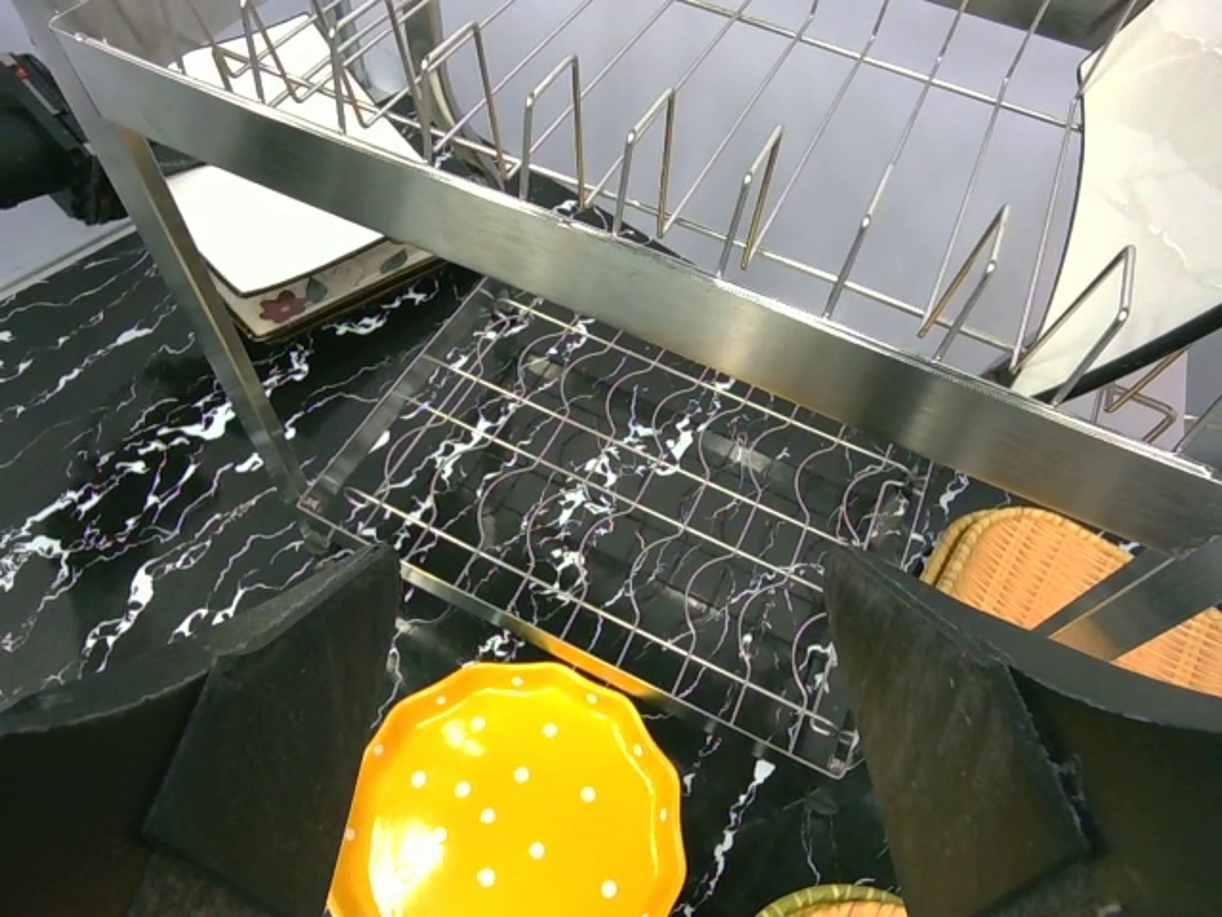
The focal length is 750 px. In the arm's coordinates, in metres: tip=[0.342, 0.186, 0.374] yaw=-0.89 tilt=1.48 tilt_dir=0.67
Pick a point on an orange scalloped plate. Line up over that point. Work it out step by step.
Orange scalloped plate: pixel (506, 803)
Spot straight below the gripper: (567, 839)
Error right in the image: about -0.035 m
Error up in the image: about 0.020 m
Image right, in the arm's axes = (cos(yaw), sin(yaw)) = (cos(-0.89), sin(-0.89)) = (0.629, -0.777)
Image up, in the arm's axes = (-sin(yaw), cos(yaw)) = (0.777, 0.629)
Move = error right * image right + error up * image up = -0.035 * (0.629, -0.777) + 0.020 * (0.777, 0.629) = (-0.006, 0.040) m
New position = tip + move = (0.342, 0.186) + (-0.006, 0.040) = (0.336, 0.226) m
Length of the move = sqrt((-0.006)^2 + 0.040^2) = 0.040 m
Lined up already (within 0.02 m)? 0.040 >= 0.02, so no
